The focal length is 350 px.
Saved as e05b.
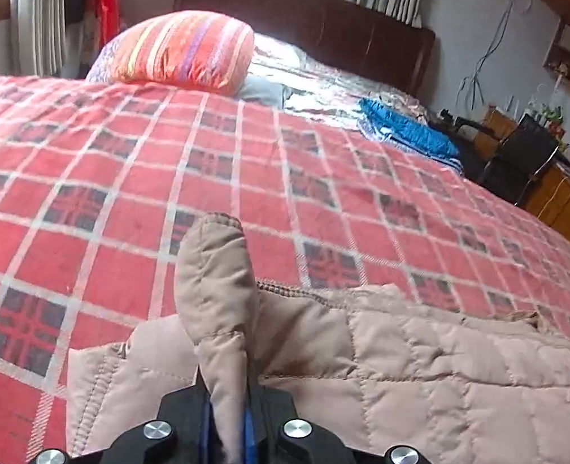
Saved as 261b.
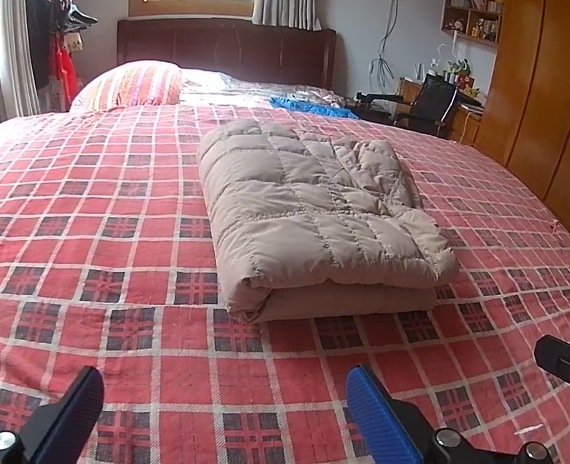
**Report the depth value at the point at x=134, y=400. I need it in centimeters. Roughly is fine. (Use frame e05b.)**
11 cm.

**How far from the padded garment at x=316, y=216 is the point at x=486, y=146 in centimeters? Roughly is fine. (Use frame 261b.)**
227 cm.

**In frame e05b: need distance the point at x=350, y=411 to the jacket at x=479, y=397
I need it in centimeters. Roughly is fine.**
9 cm.

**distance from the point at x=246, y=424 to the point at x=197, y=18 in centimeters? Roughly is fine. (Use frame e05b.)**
139 cm.

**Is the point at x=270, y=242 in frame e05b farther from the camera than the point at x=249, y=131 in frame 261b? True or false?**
False.

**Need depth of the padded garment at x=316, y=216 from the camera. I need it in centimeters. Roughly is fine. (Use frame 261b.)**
31 cm.

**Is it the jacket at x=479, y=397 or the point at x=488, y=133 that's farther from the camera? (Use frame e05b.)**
The point at x=488, y=133.

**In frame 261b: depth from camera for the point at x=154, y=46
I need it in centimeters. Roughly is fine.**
244 cm.

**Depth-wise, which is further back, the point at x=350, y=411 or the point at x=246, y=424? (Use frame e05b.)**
The point at x=350, y=411.

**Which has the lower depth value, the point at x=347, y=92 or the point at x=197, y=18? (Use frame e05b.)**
The point at x=197, y=18.

